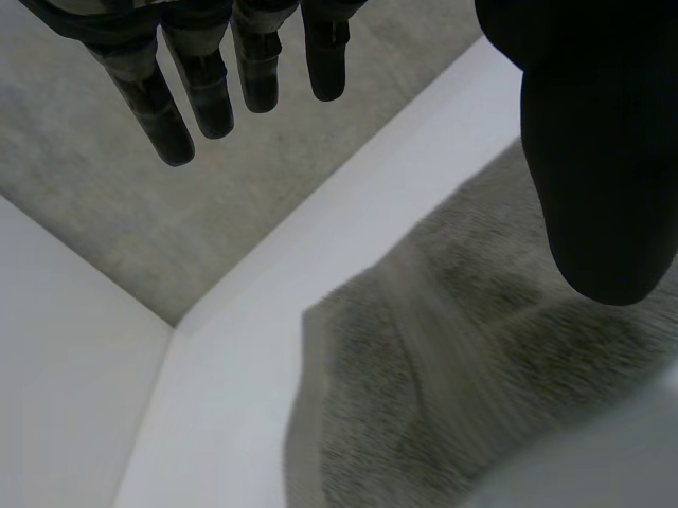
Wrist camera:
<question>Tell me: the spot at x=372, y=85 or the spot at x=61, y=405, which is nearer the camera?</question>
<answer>spot at x=61, y=405</answer>
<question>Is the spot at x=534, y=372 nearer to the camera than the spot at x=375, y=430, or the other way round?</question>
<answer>spot at x=534, y=372</answer>
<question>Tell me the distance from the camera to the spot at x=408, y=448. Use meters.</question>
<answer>0.188</answer>
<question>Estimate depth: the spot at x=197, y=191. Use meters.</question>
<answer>0.666</answer>
